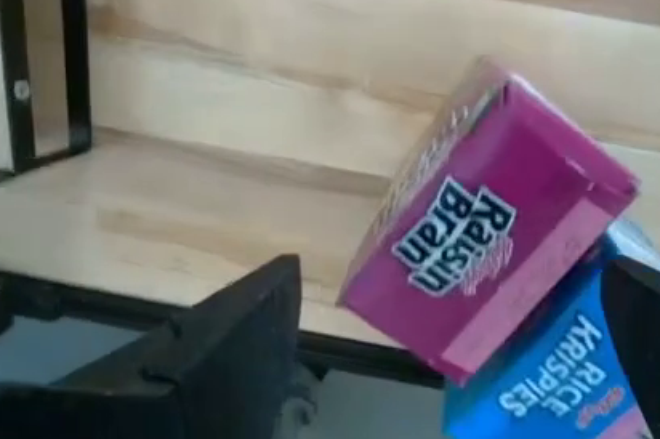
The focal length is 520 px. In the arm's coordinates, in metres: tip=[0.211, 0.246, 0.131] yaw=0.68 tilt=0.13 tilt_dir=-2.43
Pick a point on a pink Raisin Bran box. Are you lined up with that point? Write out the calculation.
Pink Raisin Bran box: at (431, 261)
Where the gripper would land: (462, 236)
Offset right in the picture ≈ -0.008 m
Offset up in the picture ≈ -0.008 m
Picture right, in the arm's axes = (cos(yaw), sin(yaw)) = (cos(0.68), sin(0.68)) = (0.778, 0.629)
Picture up, in the arm's axes = (-sin(yaw), cos(yaw)) = (-0.629, 0.778)
Move = offset right × picture right + offset up × picture up = -0.008 × (0.778, 0.629) + (-0.008) × (-0.629, 0.778) = (-0.001, -0.011) m
Goal = tip + move = (0.211, 0.246) + (-0.001, -0.011) = (0.210, 0.235) m
Distance to move = √((-0.001)² + (-0.011)²) = 0.011 m
Lined up (within 0.02 m)? 0.011 < 0.02, so yes
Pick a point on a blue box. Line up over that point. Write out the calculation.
Blue box: at (543, 380)
Where the gripper would land: (462, 236)
Offset right in the picture ≈ 0.023 m
Offset up in the picture ≈ -0.039 m
Picture right, in the arm's axes = (cos(yaw), sin(yaw)) = (cos(0.68), sin(0.68)) = (0.778, 0.629)
Picture up, in the arm's axes = (-sin(yaw), cos(yaw)) = (-0.629, 0.778)
Move = offset right × picture right + offset up × picture up = 0.023 × (0.778, 0.629) + (-0.039) × (-0.629, 0.778) = (0.042, -0.016) m
Goal = tip + move = (0.211, 0.246) + (0.042, -0.016) = (0.253, 0.230) m
Distance to move = √(0.042² + (-0.016)²) = 0.045 m
Lined up before moving (within 0.02 m)? 0.045 ≥ 0.02, so no
